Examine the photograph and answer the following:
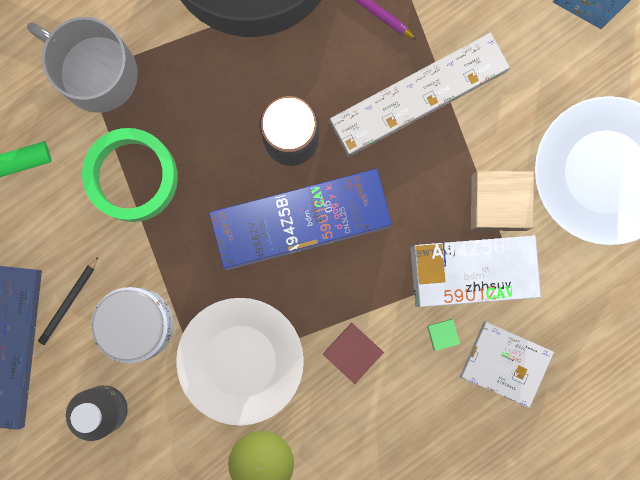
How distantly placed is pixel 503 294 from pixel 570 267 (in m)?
0.121

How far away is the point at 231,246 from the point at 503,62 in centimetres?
36.3

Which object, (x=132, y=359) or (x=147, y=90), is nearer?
(x=132, y=359)

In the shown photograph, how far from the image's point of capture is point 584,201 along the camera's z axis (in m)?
1.704

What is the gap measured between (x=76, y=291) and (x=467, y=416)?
1.500 ft

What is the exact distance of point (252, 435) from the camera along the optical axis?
1.650 meters

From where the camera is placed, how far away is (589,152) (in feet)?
5.599

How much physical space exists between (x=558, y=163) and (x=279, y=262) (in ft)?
1.086

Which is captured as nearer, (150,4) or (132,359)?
(132,359)

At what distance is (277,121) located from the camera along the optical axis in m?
1.565

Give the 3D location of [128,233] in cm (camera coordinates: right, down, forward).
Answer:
(-21.5, -0.7, 170.6)

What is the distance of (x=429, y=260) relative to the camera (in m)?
1.625

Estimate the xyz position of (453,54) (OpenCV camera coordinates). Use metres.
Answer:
(0.147, -0.205, 1.680)

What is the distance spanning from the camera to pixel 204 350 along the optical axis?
5.560ft

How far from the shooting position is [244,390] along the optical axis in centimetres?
169.5

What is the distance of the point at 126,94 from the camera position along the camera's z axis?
168.7 centimetres

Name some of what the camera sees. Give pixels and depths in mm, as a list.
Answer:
- box (419, 94): 1678 mm
- pencil (67, 302): 1694 mm
